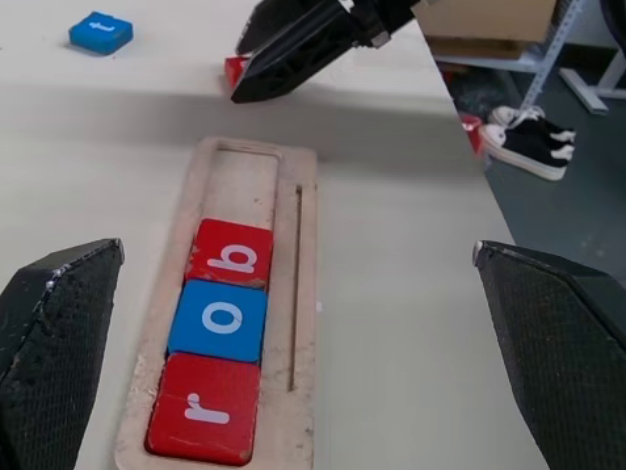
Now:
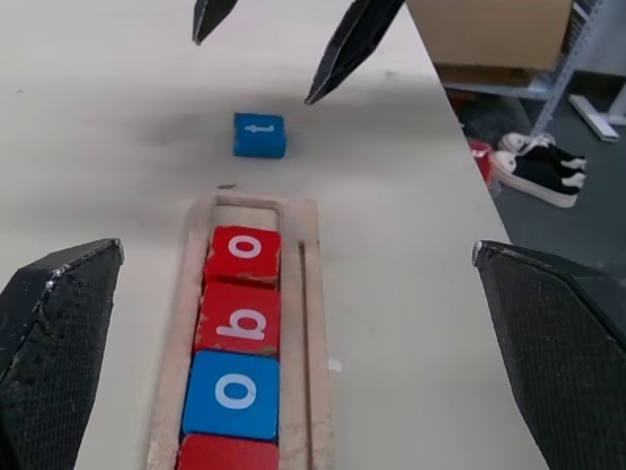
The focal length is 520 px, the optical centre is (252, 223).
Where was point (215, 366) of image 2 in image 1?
[204, 294]
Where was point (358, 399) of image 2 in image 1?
[338, 327]
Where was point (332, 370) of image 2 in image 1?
[313, 302]
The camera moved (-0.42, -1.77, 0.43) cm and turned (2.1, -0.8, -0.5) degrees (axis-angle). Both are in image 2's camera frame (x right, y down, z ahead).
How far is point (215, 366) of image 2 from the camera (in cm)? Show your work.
Match in image 1: (204, 294)
Lens distortion: small
Corrected for the turn = (204, 294) rotated by (-2.1, 0.8, 0.5) degrees = (210, 313)
Parallax in y = 313 - 366 = -53 px
Pixels from centre = 313 - 223 = 90 px
Depth = (focal length · move down - pixels from centre · move ahead) / parallax = (520 · (-1.77) - 90 · 0.43) / (-53) = (-920.4 - 38.7) / (-53) = -959.1 / (-53) = 18.1 cm
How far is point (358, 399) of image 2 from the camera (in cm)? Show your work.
Match in image 1: (338, 327)
Lens distortion: small
Corrected for the turn = (338, 327) rotated by (-2.1, 0.8, 0.5) degrees = (345, 348)
Parallax in y = 348 - 399 = -51 px
Pixels from centre = 348 - 223 = 125 px
Depth = (focal length · move down - pixels from centre · move ahead) / parallax = (520 · (-1.77) - 125 · 0.43) / (-51) = (-920.4 - 53.75) / (-51) = -974.15 / (-51) = 19.1 cm
